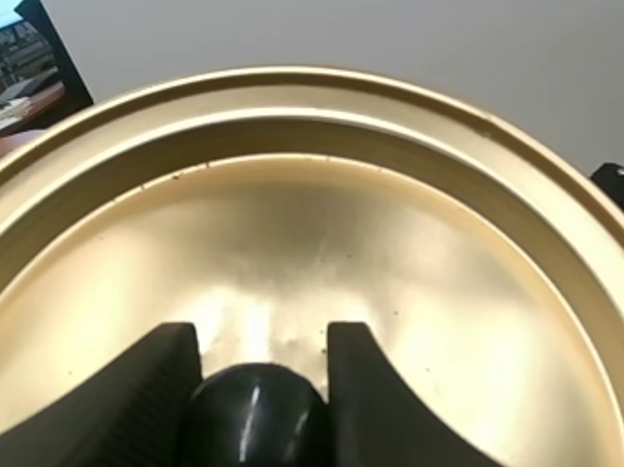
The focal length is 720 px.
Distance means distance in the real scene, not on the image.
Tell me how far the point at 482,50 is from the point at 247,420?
515mm

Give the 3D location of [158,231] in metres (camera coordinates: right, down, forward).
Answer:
(-0.034, -0.001, 0.161)

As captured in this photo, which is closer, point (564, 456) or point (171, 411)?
point (171, 411)

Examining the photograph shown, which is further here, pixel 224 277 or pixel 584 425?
pixel 224 277

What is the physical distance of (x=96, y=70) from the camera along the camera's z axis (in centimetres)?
67.4

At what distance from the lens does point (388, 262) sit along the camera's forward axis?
0.511 ft

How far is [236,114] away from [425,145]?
4.2 centimetres

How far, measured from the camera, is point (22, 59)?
2.80 m

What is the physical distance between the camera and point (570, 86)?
56.6cm

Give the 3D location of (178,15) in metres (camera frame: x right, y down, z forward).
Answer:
(-0.118, -0.193, 0.619)

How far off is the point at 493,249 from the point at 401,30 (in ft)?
1.51

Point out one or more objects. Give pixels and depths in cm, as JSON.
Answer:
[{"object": "gold lid", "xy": [474, 284], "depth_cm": 15.1}]

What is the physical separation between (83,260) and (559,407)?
104mm

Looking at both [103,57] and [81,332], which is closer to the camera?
[81,332]

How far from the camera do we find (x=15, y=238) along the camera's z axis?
15.5cm

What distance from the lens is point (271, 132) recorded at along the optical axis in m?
0.16

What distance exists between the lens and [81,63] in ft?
2.20

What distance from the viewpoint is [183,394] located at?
119 mm
